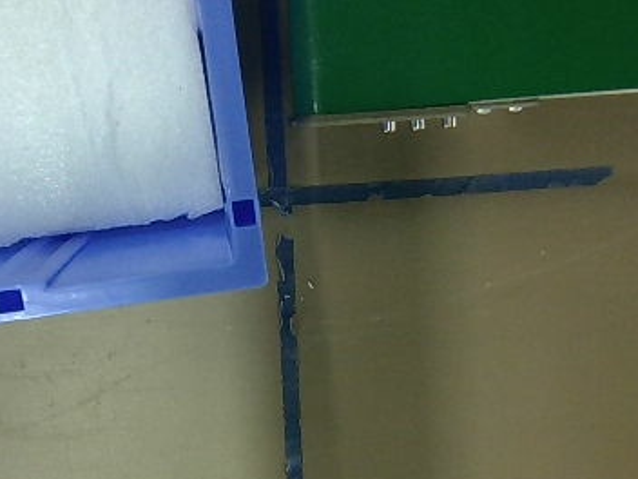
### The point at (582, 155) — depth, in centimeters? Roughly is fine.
about 48 cm

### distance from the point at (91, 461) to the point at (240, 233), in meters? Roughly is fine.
about 0.22 m

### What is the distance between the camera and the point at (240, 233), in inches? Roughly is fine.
about 13 in

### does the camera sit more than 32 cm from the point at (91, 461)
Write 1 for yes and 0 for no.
1

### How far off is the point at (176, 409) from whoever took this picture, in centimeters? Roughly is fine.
about 47 cm

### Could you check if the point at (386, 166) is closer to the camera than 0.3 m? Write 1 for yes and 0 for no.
0

